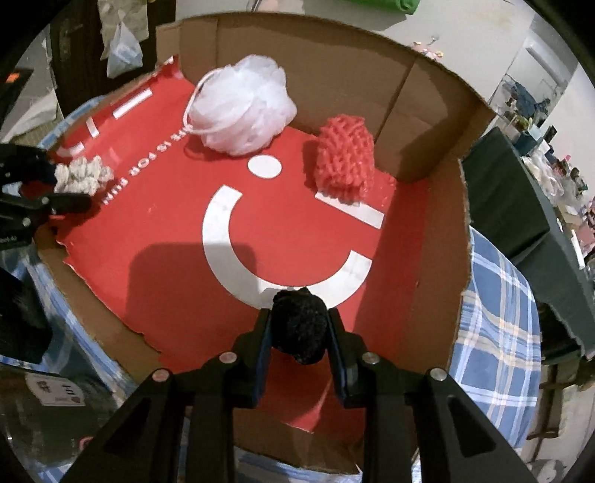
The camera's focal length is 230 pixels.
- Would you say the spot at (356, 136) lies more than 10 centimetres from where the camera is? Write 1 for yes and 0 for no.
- 1
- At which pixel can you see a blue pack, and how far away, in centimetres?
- I'd need a view that shows the blue pack, and this one doesn't.
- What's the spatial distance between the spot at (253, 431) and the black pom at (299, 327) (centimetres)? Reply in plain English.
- The estimated distance from the black pom at (299, 327) to the spot at (253, 431) is 6.0 centimetres.
